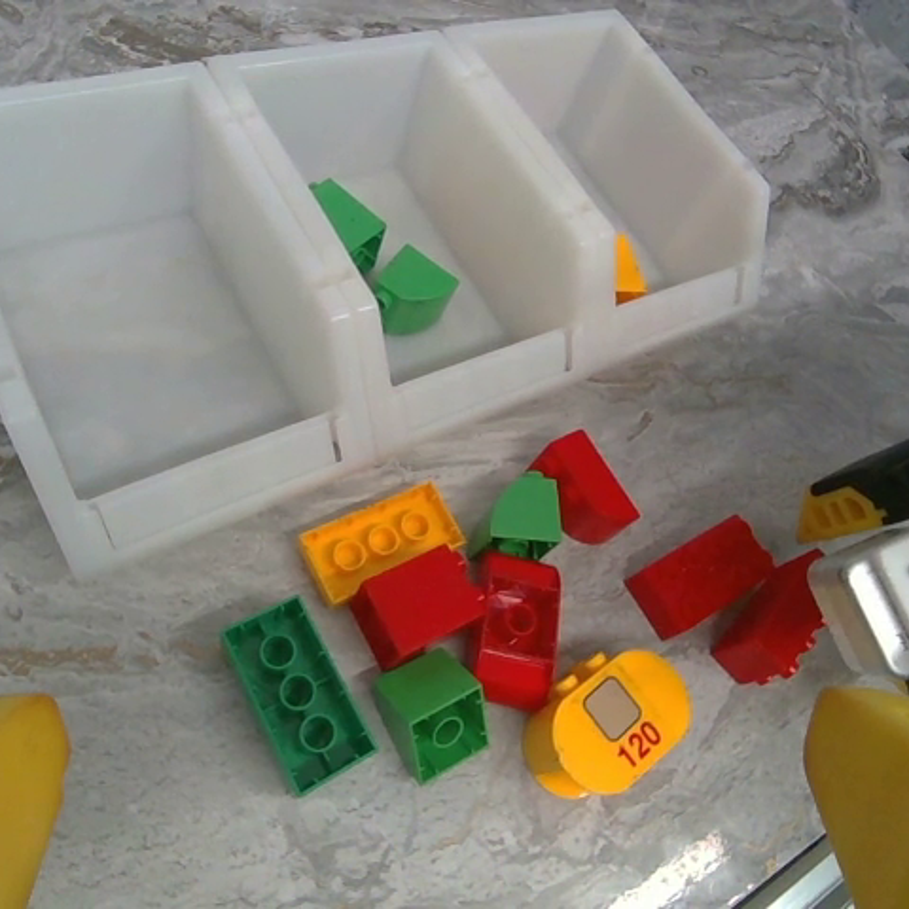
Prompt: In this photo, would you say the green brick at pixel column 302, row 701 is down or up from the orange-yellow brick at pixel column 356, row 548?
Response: down

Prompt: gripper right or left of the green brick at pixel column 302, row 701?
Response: right

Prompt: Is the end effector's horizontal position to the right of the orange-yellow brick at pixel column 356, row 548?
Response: Yep.

